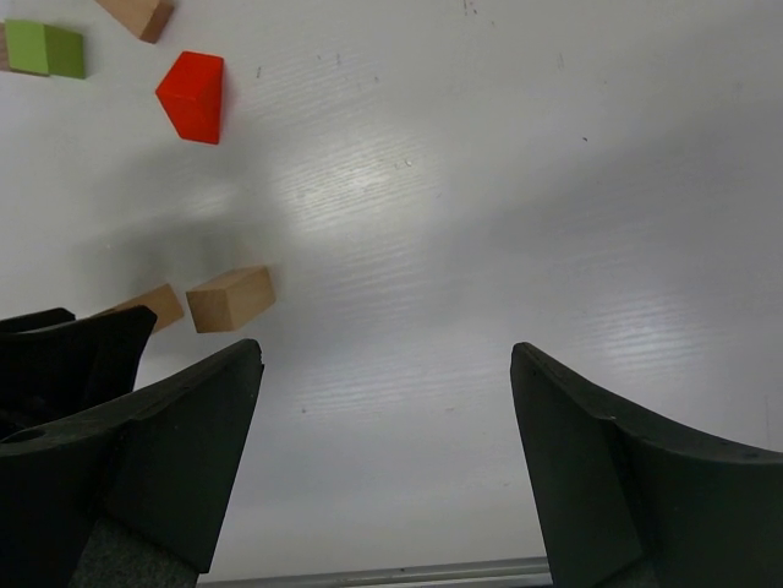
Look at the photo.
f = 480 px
### If the arm jogs its gripper a bit to the left in the camera image, does that move it away from or toward the tan cube seen at (233, 299)?
toward

### With y pointing up, when moving the mouse from the lime green block seen at (44, 49) to the tan cube seen at (233, 299), is the vertical offset negative or positive?
negative

### Which side of the tan block seen at (162, 300), left or right in the camera view, faces away from the lime green block seen at (44, 49)?
right

### Tapping the red block seen at (189, 92) on its left edge sends it which way, toward the centre or away from the centre of the image?
toward the centre

### If I rotate the picture 90 degrees clockwise, is the gripper below or above the tan block seen at (162, 300)?
below

### If the photo is rotated 90 degrees clockwise, which ends up farther left: the lime green block seen at (44, 49) or the tan cube seen at (233, 299)?
the tan cube

